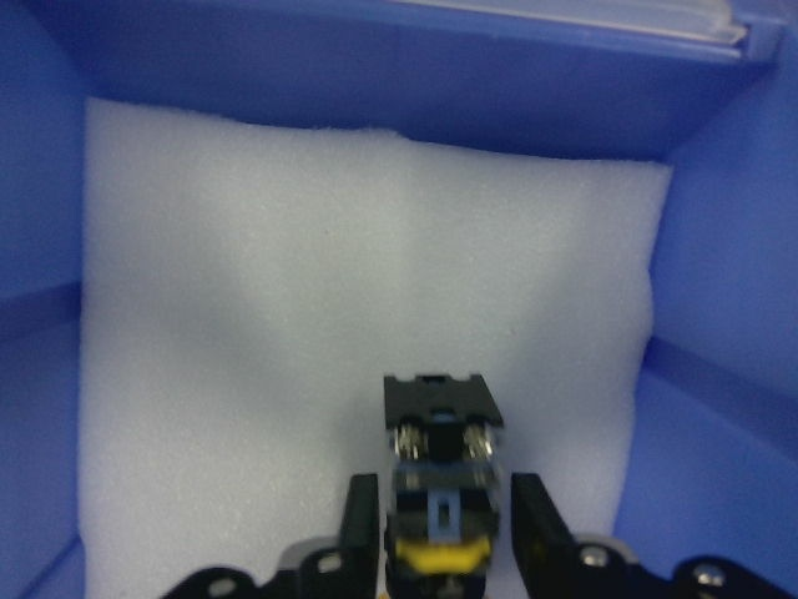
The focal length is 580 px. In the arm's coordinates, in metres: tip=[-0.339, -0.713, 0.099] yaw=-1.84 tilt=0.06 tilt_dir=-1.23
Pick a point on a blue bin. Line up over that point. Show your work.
Blue bin: at (516, 84)
Spot straight below the gripper: (444, 508)
Gap right in the picture ~ 0.026 m
Gap up in the picture ~ 0.118 m
Picture right, in the arm's axes = (cos(yaw), sin(yaw)) = (cos(-1.84), sin(-1.84)) = (-0.266, -0.964)
Picture up, in the arm's axes = (-sin(yaw), cos(yaw)) = (0.964, -0.266)
Move = gap right * picture right + gap up * picture up = 0.026 * (-0.266, -0.964) + 0.118 * (0.964, -0.266) = (0.107, -0.056) m
Goal = tip + move = (-0.339, -0.713) + (0.107, -0.056) = (-0.232, -0.769) m
Length of the move = sqrt(0.107**2 + (-0.056)**2) = 0.121 m
Lined up before moving (within 0.02 m)? 0.121 >= 0.02, so no
